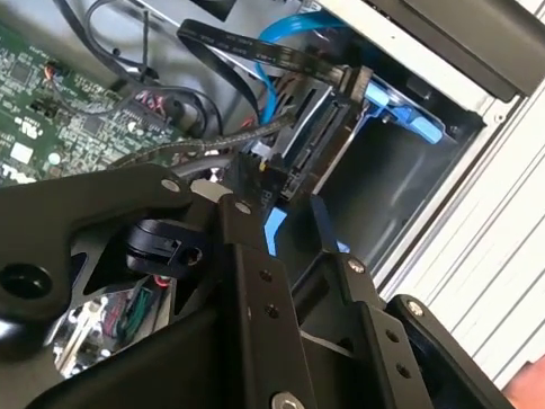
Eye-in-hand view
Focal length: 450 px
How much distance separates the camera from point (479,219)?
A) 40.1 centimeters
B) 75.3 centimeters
A)
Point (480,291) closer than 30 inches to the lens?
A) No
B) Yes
B)
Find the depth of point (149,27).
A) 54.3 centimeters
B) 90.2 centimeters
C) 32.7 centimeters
C)
